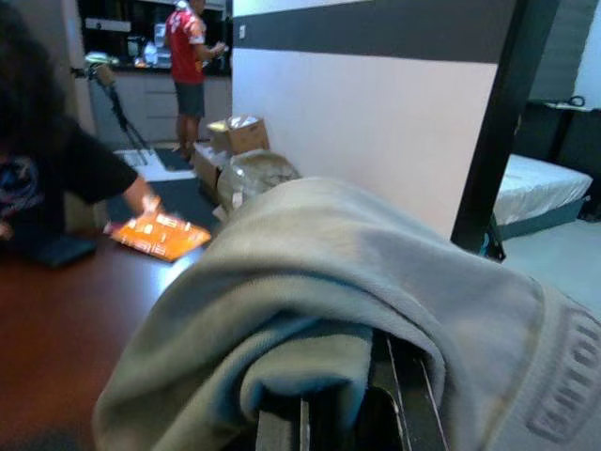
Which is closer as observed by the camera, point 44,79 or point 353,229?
point 353,229

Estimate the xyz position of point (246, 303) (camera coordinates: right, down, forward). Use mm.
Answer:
(-12, 16, 78)

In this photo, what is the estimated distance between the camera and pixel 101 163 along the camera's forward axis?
0.84 m

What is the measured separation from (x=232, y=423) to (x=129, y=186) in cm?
88.3

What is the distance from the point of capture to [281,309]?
0.07m

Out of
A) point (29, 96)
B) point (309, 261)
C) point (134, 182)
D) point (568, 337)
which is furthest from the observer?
point (134, 182)

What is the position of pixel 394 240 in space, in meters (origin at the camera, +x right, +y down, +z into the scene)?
(0.023, 0.004, 0.097)

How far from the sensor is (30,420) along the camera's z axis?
379 millimetres

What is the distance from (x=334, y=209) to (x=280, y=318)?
38mm

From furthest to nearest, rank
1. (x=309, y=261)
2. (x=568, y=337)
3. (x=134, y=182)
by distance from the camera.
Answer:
(x=134, y=182) → (x=568, y=337) → (x=309, y=261)

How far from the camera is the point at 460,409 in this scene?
0.09m

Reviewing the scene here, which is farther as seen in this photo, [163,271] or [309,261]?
[163,271]

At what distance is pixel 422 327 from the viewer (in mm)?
79

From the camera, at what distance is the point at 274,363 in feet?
0.23

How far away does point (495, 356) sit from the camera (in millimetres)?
99

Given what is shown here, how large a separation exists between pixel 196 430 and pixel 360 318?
0.149 feet

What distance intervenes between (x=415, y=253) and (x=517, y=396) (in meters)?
0.04

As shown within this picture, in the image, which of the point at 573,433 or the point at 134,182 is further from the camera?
the point at 134,182

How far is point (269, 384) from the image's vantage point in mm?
68

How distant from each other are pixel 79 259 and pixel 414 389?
2.241 ft

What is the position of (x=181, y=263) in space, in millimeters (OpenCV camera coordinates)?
(-206, 70, 654)

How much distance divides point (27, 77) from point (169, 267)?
13.55 inches

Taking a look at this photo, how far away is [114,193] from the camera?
2.835 feet
